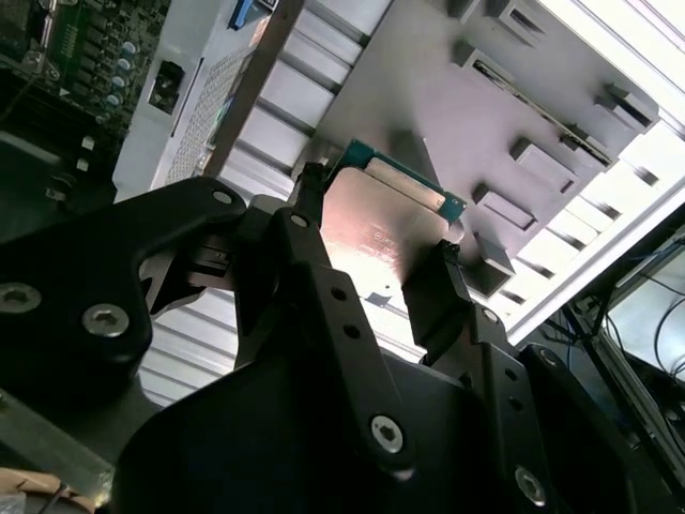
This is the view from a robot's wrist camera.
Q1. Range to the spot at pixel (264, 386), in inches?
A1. ~2.7 in

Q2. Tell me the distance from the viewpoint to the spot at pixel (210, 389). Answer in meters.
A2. ~0.066 m

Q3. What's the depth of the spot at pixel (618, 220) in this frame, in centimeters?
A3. ~38.4 cm

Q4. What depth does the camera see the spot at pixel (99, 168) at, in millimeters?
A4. ~334 mm

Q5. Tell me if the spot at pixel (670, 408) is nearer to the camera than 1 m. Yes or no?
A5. no

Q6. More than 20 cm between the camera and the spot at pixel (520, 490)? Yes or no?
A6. no

